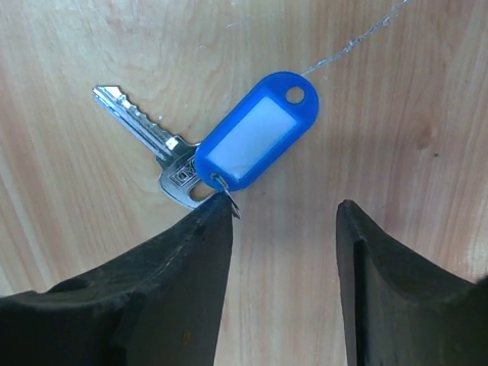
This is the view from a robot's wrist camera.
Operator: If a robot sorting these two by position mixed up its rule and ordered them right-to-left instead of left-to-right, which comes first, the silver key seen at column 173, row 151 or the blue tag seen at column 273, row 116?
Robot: the blue tag
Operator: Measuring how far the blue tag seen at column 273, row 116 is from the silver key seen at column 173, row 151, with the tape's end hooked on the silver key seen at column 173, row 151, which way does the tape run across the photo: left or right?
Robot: right
